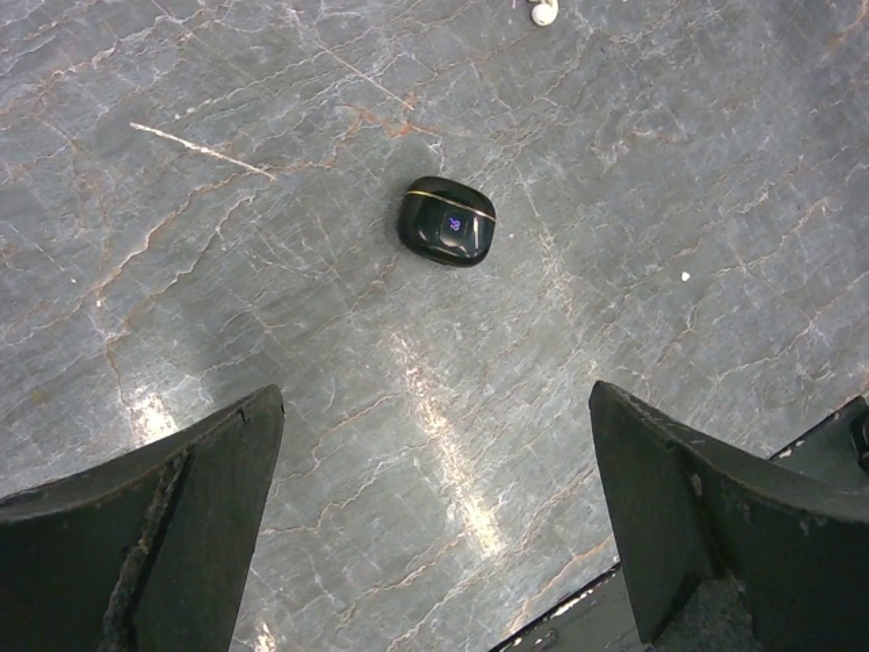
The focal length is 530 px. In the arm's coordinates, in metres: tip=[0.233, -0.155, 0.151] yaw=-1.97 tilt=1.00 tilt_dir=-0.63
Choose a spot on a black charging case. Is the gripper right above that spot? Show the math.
Black charging case: pixel (448, 218)
Spot straight below the gripper: (351, 385)
Error right in the picture: about 0.046 m
Error up in the picture: about 0.088 m
Picture right, in the arm's axes = (cos(yaw), sin(yaw)) = (cos(-1.97), sin(-1.97)) = (-0.389, -0.921)
Picture up, in the arm's axes = (-sin(yaw), cos(yaw)) = (0.921, -0.389)
Move = error right * picture right + error up * picture up = 0.046 * (-0.389, -0.921) + 0.088 * (0.921, -0.389) = (0.063, -0.077) m
Target = tip + move = (0.233, -0.155) + (0.063, -0.077) = (0.296, -0.232) m
Distance to move = sqrt(0.063^2 + (-0.077)^2) = 0.099 m
Lined up (within 0.02 m)? 0.099 >= 0.02, so no
